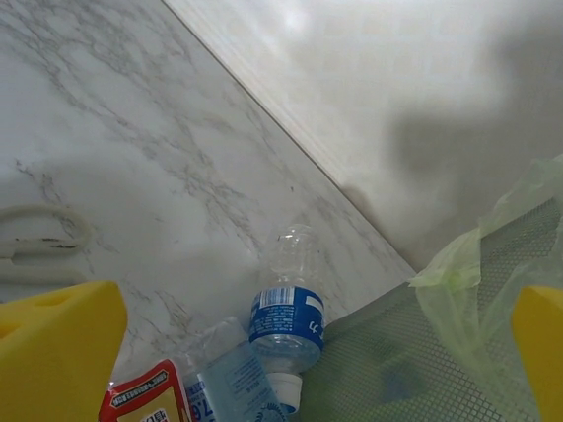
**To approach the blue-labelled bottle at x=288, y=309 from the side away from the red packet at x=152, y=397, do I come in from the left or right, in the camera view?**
Right

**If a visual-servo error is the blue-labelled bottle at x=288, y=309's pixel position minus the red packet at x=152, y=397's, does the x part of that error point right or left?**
Right

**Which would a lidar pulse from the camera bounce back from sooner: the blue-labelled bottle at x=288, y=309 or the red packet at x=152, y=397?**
The red packet

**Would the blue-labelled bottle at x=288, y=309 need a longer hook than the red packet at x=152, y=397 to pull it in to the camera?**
Yes

